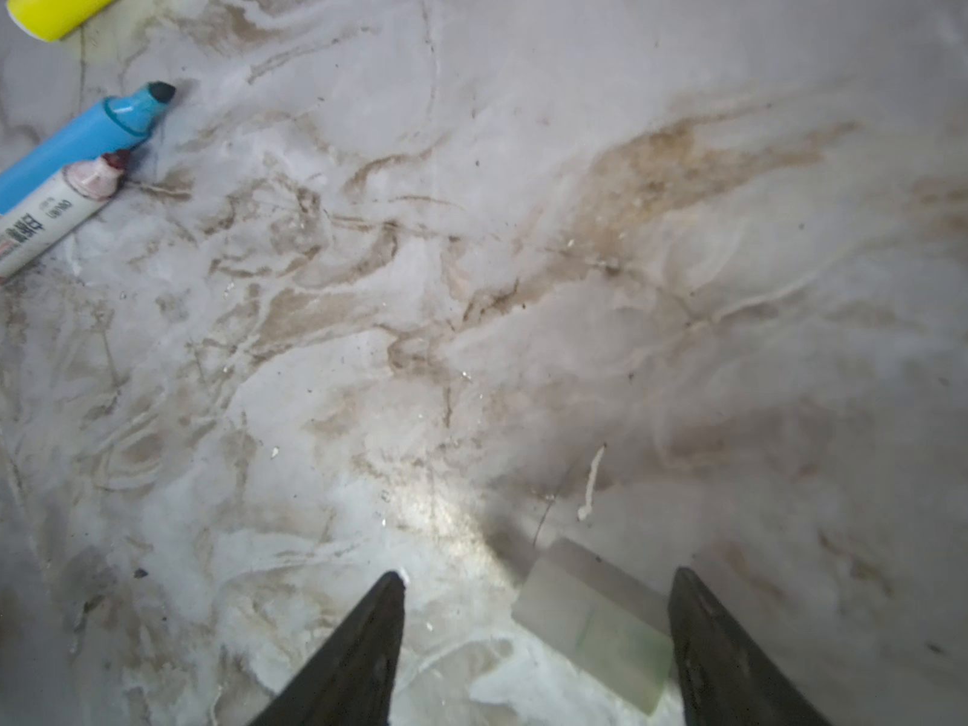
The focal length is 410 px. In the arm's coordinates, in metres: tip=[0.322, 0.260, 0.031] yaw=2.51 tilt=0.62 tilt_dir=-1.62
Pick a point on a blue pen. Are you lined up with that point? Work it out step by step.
Blue pen: pixel (112, 127)
Spot straight below the gripper: (552, 566)
Offset right in the image: about -0.167 m
Offset up in the image: about 0.134 m
Image right, in the arm's axes = (cos(yaw), sin(yaw)) = (cos(2.51), sin(2.51)) = (-0.807, 0.590)
Image up, in the arm's axes = (-sin(yaw), cos(yaw)) = (-0.590, -0.807)
Move = offset right * image right + offset up * image up = -0.167 * (-0.807, 0.590) + 0.134 * (-0.590, -0.807) = (0.056, -0.207) m
Target = tip + move = (0.322, 0.260) + (0.056, -0.207) = (0.378, 0.053) m
Length of the move = sqrt(0.056^2 + (-0.207)^2) = 0.214 m
Lined up (within 0.02 m)? 0.214 >= 0.02, so no
